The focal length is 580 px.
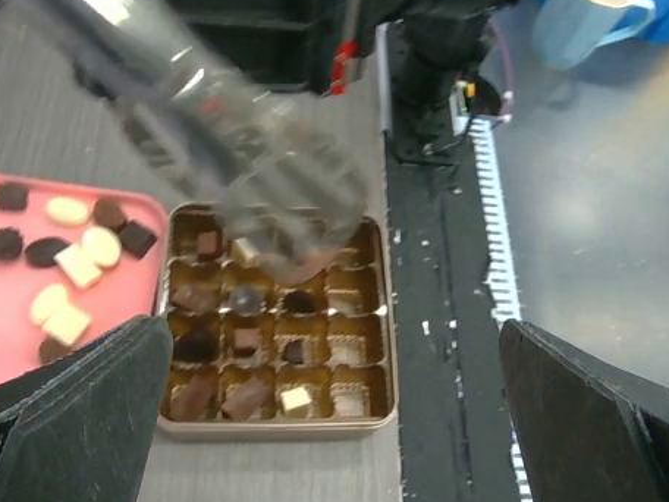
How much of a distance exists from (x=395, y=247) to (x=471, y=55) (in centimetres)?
20.0

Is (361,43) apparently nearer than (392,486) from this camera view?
Yes

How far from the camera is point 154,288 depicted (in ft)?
1.625

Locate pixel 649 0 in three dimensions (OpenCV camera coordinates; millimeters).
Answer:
(359, -285, 649)

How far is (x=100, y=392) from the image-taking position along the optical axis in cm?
10.8

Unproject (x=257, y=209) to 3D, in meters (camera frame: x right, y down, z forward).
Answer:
(-0.022, -0.012, 0.164)

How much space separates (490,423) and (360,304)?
154 millimetres

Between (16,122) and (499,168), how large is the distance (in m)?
0.491

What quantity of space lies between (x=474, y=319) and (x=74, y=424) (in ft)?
1.570

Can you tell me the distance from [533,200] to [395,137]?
0.165 m

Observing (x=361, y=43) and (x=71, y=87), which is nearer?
(x=361, y=43)

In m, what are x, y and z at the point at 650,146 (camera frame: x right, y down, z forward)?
(0.387, -0.128, 0.695)

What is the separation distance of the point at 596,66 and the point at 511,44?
0.392 feet

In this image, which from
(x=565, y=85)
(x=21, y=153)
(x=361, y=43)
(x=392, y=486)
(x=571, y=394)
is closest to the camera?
(x=571, y=394)

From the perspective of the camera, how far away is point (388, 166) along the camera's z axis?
605 mm

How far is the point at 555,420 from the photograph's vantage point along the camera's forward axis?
0.112 meters

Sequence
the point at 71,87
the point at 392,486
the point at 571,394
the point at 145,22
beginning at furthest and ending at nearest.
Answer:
1. the point at 71,87
2. the point at 392,486
3. the point at 145,22
4. the point at 571,394

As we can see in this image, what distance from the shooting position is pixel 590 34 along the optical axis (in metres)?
0.653

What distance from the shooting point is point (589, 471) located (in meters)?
0.097

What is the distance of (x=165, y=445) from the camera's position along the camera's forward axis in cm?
44.5

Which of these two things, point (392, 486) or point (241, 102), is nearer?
point (241, 102)

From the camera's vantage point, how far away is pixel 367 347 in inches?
19.55

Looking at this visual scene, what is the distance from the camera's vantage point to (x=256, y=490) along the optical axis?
442 millimetres
